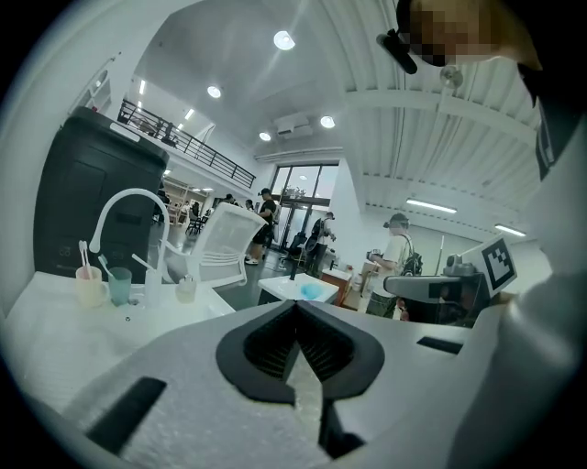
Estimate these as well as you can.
* **distance camera to point (361, 211):** 14.6 ft
* **the bottle near (186, 289) z-depth:** 1.3 ft
* **point (227, 156) depth (from camera):** 17.6 ft
* **nearest to cam (point (271, 139)|point (182, 139)):** Point (182, 139)
